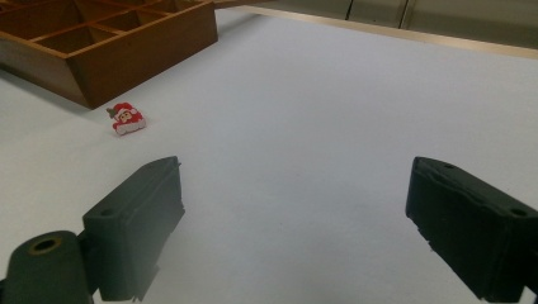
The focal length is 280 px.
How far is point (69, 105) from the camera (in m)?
0.264
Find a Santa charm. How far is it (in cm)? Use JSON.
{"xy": [130, 123], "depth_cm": 22.8}
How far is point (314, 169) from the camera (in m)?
0.196
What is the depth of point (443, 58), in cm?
31.9
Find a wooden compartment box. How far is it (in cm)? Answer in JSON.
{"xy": [95, 48], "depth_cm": 24.1}
